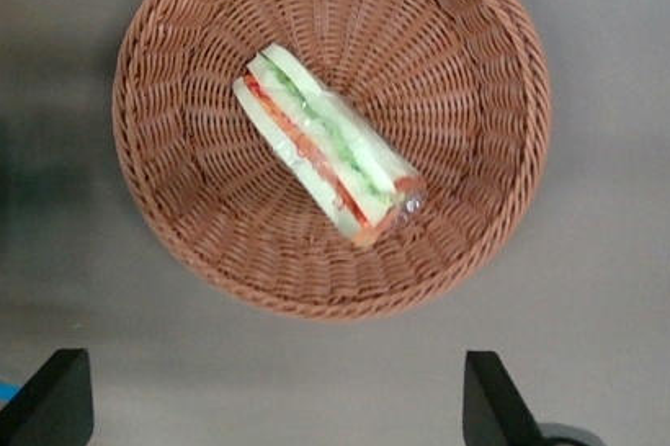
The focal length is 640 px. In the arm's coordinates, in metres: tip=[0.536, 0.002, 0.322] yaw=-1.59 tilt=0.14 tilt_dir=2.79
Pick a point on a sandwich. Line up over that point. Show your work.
Sandwich: pixel (329, 146)
Spot straight below the gripper: (325, 126)
Error right in the image ≈ 0.003 m
Error up in the image ≈ -0.011 m
Image right, in the arm's axes = (cos(yaw), sin(yaw)) = (cos(-1.59), sin(-1.59)) = (-0.019, -1.000)
Image up, in the arm's axes = (-sin(yaw), cos(yaw)) = (1.000, -0.019)
Move = error right × image right + error up × image up = 0.003 × (-0.019, -1.000) + (-0.011) × (1.000, -0.019) = (-0.011, -0.003) m
Goal = tip + move = (0.536, 0.002) + (-0.011, -0.003) = (0.525, -0.001) m
Length of the move = √((-0.011)² + (-0.003)²) = 0.011 m
Lined up already (within 0.02 m)? 0.011 < 0.02, so yes
